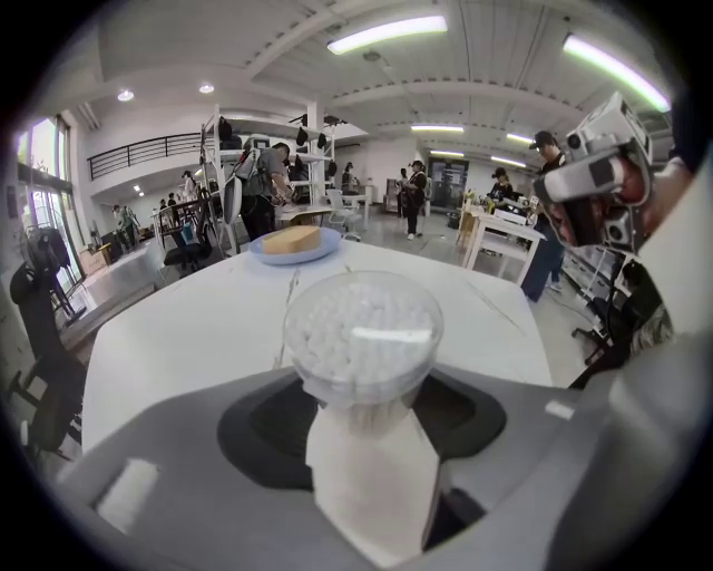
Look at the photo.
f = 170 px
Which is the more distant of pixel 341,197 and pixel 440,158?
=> pixel 440,158
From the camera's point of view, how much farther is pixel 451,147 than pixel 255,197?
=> 3.27 m
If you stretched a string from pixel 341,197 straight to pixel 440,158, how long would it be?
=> 5.28 m
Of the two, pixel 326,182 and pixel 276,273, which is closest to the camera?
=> pixel 276,273
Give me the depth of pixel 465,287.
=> 0.30 m
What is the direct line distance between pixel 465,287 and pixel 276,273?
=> 0.39 m
